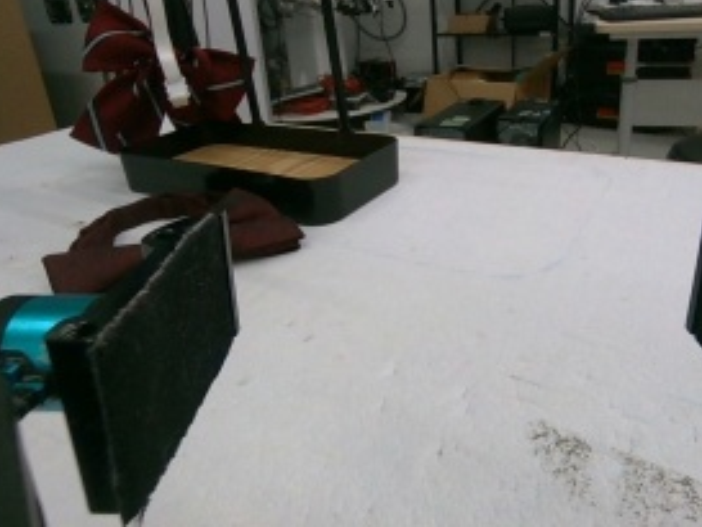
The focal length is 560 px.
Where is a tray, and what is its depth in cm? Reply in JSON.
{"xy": [333, 178], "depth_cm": 32.5}
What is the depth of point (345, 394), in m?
0.197
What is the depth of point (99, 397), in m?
0.062
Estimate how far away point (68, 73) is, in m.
1.789
